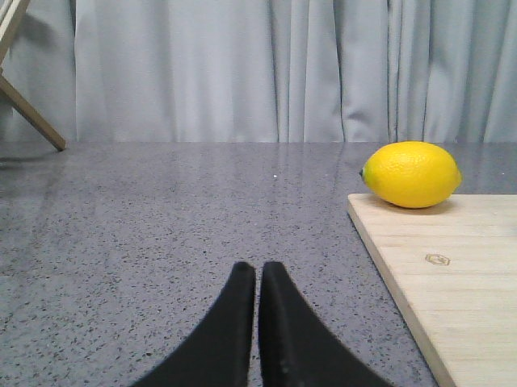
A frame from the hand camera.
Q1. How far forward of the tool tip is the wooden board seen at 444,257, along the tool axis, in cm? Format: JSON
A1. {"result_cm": 16.5}

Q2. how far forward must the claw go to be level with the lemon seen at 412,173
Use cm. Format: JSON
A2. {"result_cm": 24.4}

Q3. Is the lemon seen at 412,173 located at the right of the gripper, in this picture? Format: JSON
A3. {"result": true}

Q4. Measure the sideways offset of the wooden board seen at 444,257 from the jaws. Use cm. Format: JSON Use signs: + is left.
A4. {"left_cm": -14.3}

